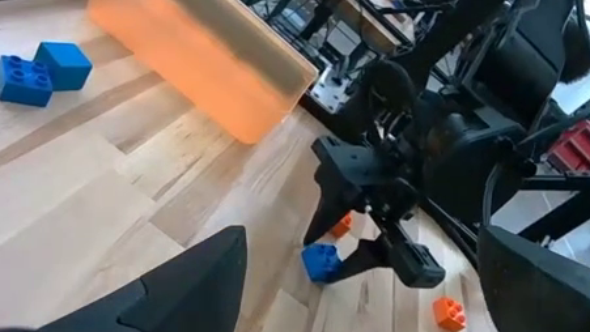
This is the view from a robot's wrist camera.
Moving leftward in the image from the small blue block at <67, 63>, is the gripper heading away from or toward the blue cube at <319, 256>?
away from

Would moving the small blue block at <67, 63> a bit to the right, as the camera sees it, bring it sideways closer to the blue cube at <319, 256>?
yes

Scrolling through this picture from its upper end, which of the blue cube at <319, 256> or the small blue block at <67, 63> do you come across first?
the small blue block

